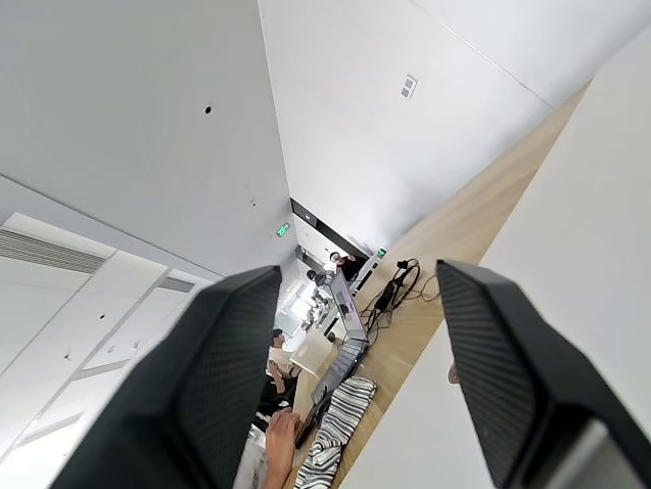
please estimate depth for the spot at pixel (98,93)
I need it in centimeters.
130.1 cm

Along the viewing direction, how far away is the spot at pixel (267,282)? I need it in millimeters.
89 mm

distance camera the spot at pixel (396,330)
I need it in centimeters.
71.4 cm

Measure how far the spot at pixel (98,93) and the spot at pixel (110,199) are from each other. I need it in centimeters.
52.9 cm

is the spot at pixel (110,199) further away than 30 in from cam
Yes

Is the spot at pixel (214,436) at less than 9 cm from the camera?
Yes

